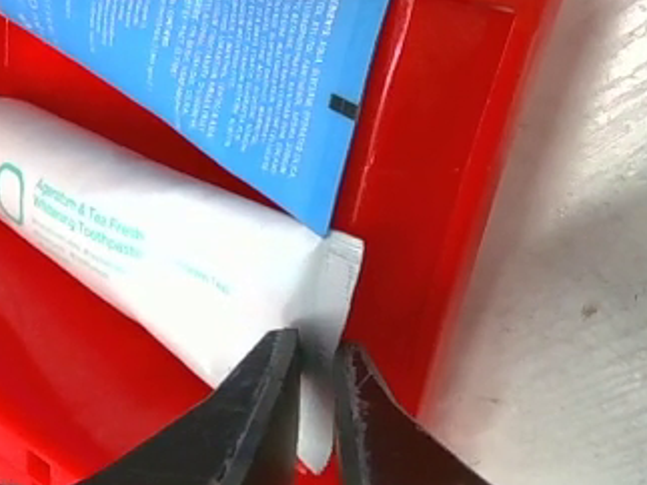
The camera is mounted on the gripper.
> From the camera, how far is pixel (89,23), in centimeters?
16.1 cm.
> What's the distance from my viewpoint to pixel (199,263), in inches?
6.2 in.
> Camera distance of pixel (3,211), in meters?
0.203 m.
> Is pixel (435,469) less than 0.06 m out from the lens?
No.
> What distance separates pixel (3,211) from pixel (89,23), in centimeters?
6.5 cm.
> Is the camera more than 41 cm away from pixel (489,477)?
No.
